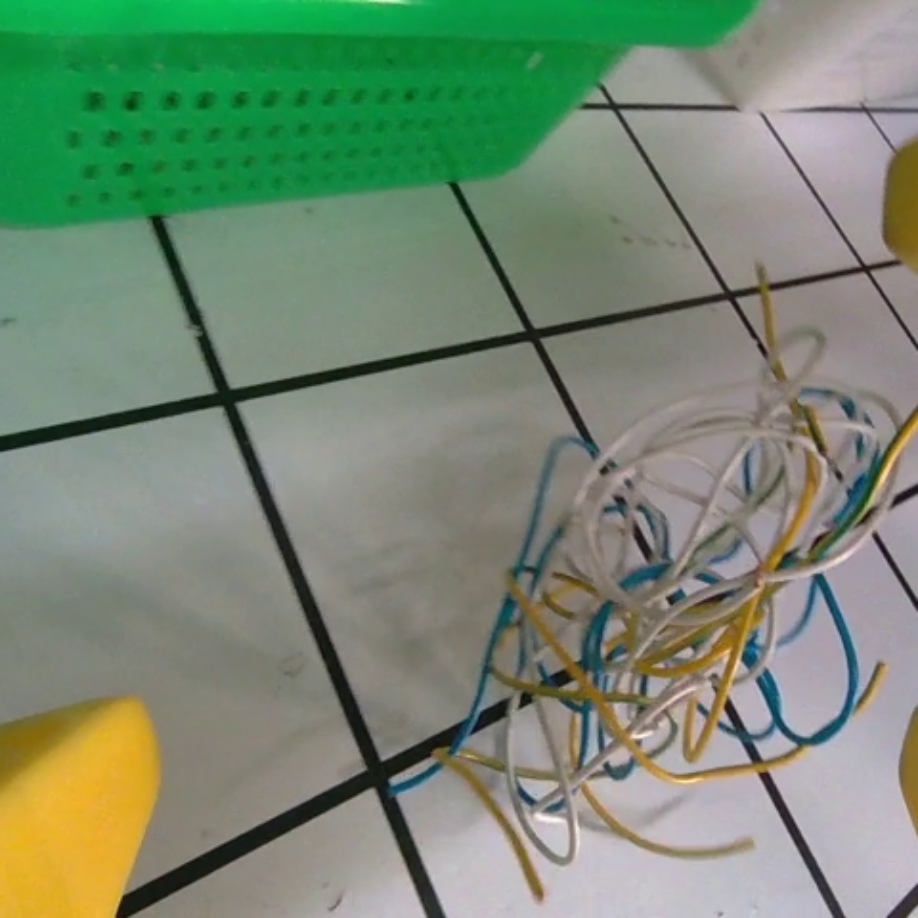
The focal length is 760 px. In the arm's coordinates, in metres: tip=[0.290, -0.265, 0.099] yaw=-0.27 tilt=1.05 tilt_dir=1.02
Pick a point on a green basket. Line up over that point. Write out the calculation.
Green basket: pixel (81, 109)
Going straight down, the gripper lands at: (345, 806)
Offset right in the picture ≈ -0.082 m
Offset up in the picture ≈ 0.119 m
Picture right, in the arm's axes = (cos(yaw), sin(yaw)) = (cos(-0.27), sin(-0.27)) = (0.964, -0.267)
Picture up, in the arm's axes = (-sin(yaw), cos(yaw)) = (0.267, 0.964)
Move = offset right · picture right + offset up · picture up = -0.082 · (0.964, -0.267) + 0.119 · (0.267, 0.964) = (-0.047, 0.137) m
Target = tip + move = (0.290, -0.265) + (-0.047, 0.137) = (0.243, -0.128) m
Distance to move = √((-0.047)² + 0.137²) = 0.145 m
Already lined up (within 0.02 m)? 0.145 ≥ 0.02, so no
